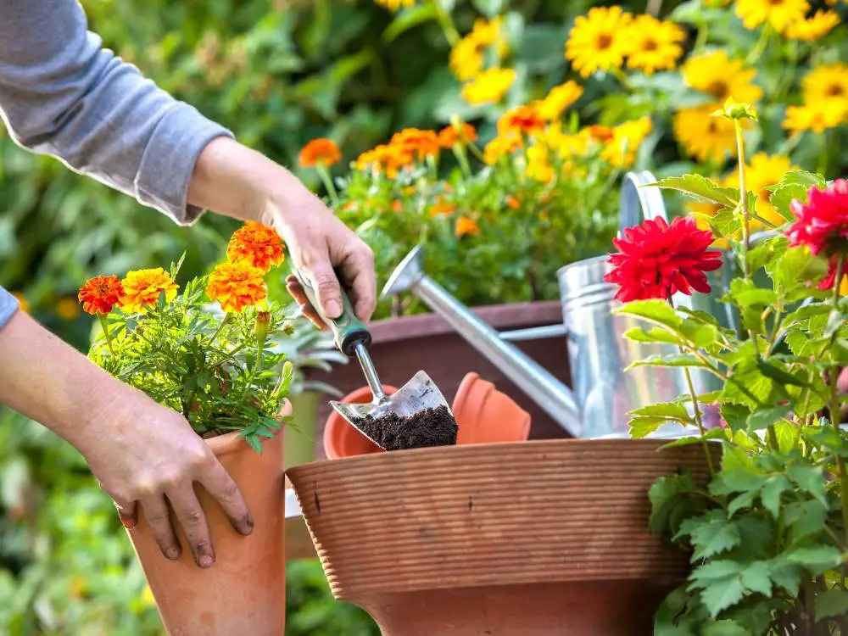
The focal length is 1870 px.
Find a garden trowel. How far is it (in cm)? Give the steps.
Position in the image: (385, 410)
Edge pixels: (295, 273), (429, 444)
Apparent size = √((429 - 295)² + (444 - 273)²) = 217 px
True size ≈ 23.4 cm
Depth = focal length × true size / apparent size = 1870 × 23.4 / 217 = 201.6 cm
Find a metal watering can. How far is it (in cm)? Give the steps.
Position in the image: (583, 334)
Edge pixels: (382, 293), (733, 326)
Apparent size = √((733 - 382)² + (326 - 293)²) = 353 px
True size ≈ 44.7 cm
Depth = focal length × true size / apparent size = 1870 × 44.7 / 353 = 236.8 cm
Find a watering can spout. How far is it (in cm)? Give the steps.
Position in the image: (488, 342)
Edge pixels: (398, 265), (581, 425)
Apparent size = √((581 - 398)² + (425 - 265)²) = 243 px
True size ≈ 31.0 cm
Depth = focal length × true size / apparent size = 1870 × 31.0 / 243 = 238.6 cm
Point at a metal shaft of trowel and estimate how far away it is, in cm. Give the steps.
Position in the image: (369, 371)
Edge pixels: (358, 342), (382, 400)
Apparent size = √((382 - 358)² + (400 - 342)²) = 63 px
True size ≈ 6.9 cm
Depth = focal length × true size / apparent size = 1870 × 6.9 / 63 = 204.8 cm
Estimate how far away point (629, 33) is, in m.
3.16
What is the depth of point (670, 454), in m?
1.80
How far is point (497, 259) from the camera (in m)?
2.80
